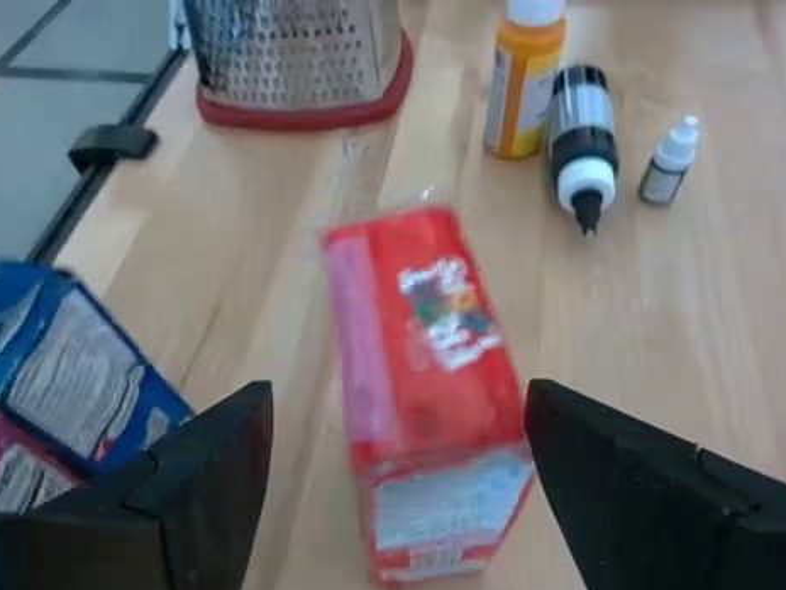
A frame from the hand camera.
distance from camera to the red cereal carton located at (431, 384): 5.0 inches.
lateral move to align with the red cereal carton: 0.4 inches to the right.
